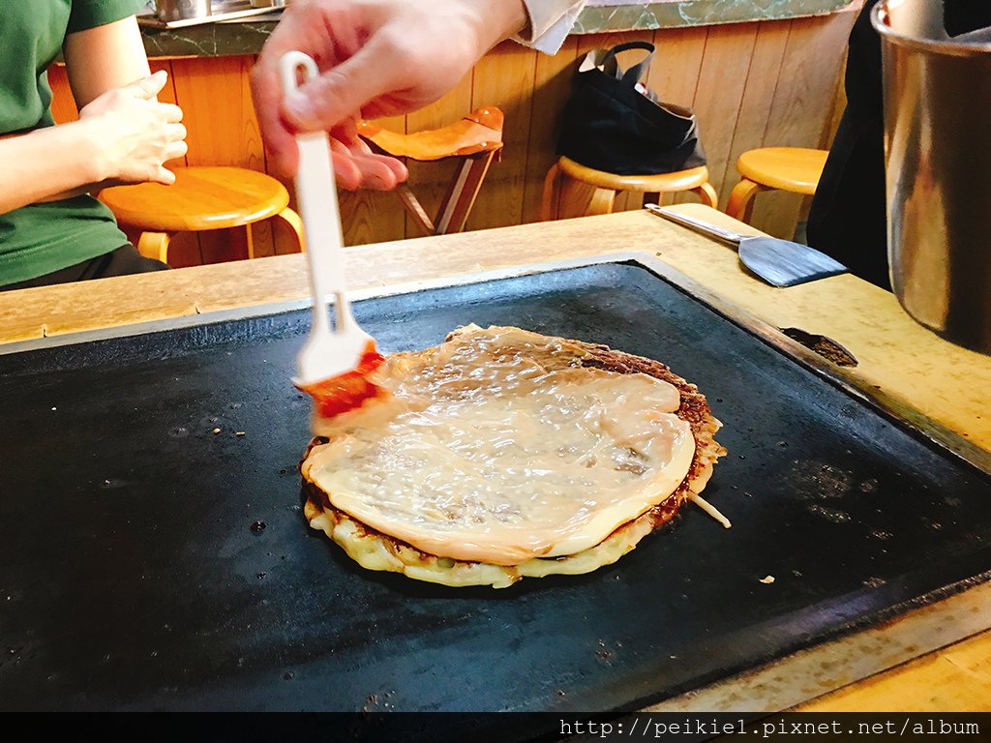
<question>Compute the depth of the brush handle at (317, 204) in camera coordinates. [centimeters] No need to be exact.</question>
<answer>54 centimeters</answer>
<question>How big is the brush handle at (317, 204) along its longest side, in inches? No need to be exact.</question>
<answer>6 inches</answer>
